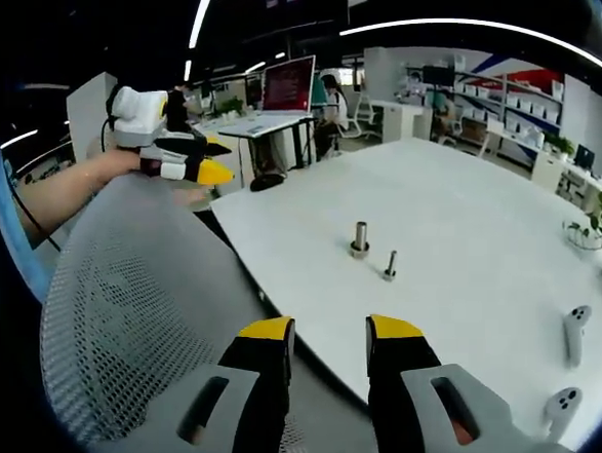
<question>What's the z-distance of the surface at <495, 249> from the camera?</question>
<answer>The surface at <495, 249> sits about 33.1 centimeters away.</answer>
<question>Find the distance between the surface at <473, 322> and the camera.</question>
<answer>I'd estimate 22.9 centimeters.</answer>
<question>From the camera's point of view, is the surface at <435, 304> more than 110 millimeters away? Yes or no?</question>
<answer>yes</answer>
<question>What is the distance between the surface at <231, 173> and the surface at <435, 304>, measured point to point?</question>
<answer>35.9 centimeters</answer>
